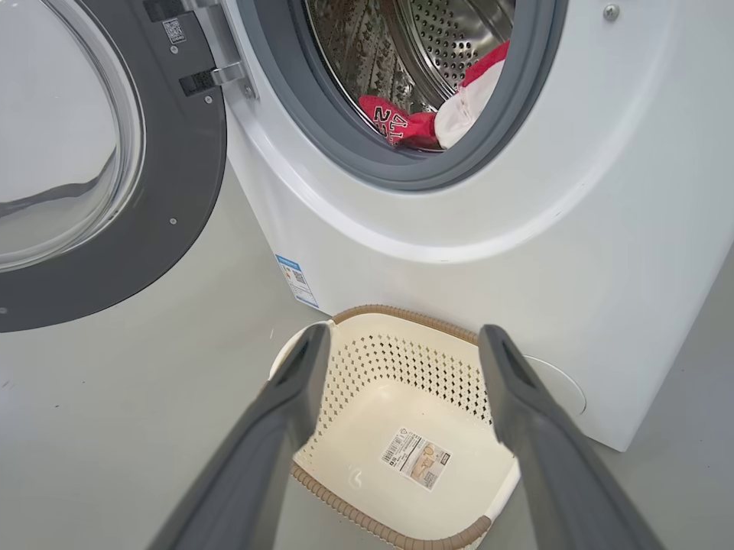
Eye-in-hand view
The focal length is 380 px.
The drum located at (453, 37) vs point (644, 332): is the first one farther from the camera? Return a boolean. True
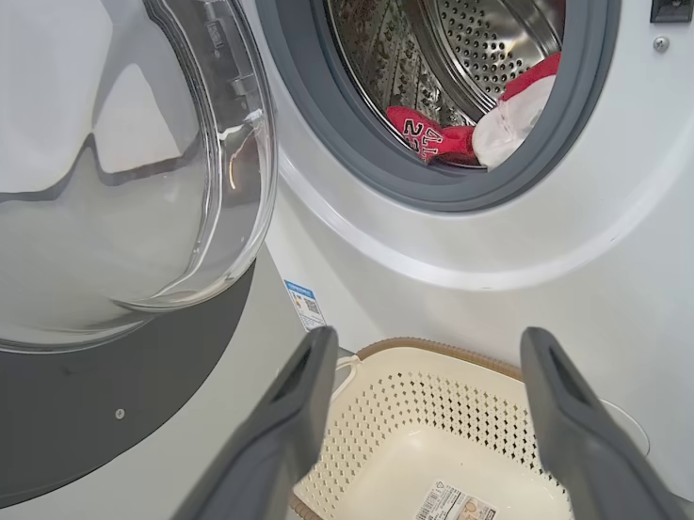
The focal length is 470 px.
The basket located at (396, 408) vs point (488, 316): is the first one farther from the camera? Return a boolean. True
